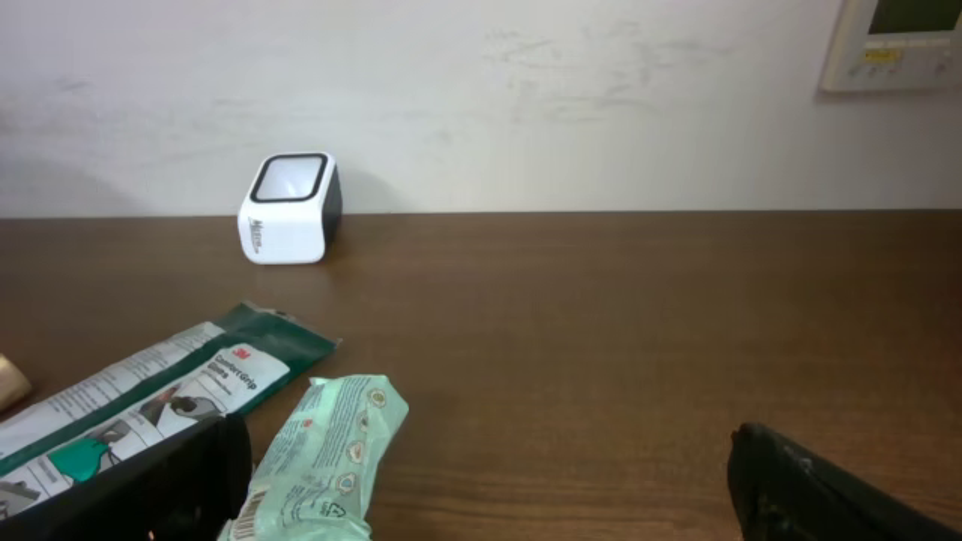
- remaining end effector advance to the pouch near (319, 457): 12.2 centimeters
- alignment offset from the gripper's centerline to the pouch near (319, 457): left 8.5 centimeters / down 12.8 centimeters
